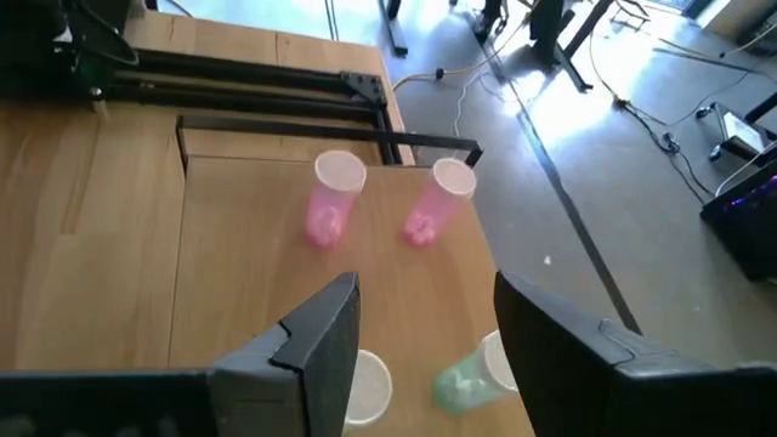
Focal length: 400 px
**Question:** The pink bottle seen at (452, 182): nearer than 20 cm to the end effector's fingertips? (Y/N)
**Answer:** Y

